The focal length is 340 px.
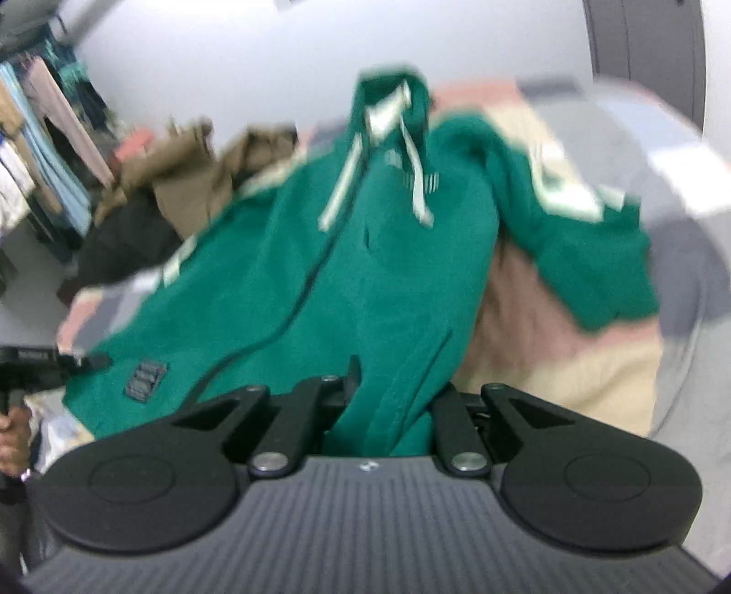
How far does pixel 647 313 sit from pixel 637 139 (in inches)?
17.97

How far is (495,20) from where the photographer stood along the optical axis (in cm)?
122.2

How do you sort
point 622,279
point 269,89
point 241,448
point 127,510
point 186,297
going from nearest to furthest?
1. point 127,510
2. point 241,448
3. point 622,279
4. point 186,297
5. point 269,89

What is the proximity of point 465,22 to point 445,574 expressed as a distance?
6.177ft

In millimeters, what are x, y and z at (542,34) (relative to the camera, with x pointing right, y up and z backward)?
(887, 1277, -1214)

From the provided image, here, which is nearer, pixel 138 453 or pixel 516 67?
pixel 138 453

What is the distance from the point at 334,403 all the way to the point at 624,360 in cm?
25.6

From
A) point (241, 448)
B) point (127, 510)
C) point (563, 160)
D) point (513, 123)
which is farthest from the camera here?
point (513, 123)

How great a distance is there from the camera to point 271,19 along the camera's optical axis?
4.386 ft

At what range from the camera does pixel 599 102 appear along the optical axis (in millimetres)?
559

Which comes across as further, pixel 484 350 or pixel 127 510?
pixel 484 350

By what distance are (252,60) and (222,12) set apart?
369mm

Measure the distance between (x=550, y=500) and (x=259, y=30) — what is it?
2036 mm

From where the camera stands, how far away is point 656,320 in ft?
0.73

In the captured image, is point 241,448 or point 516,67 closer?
point 241,448

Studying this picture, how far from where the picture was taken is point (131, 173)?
644mm

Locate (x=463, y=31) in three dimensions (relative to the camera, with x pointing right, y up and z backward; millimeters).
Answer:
(471, 1266, -1304)

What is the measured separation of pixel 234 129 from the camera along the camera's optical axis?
183.3 cm

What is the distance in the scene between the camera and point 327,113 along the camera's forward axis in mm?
1736

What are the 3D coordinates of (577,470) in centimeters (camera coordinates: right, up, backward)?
(3.8, -3.4, -4.7)

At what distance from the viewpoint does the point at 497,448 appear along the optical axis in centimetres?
7.0

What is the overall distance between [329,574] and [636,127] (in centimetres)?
78.7

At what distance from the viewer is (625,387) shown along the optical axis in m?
0.21
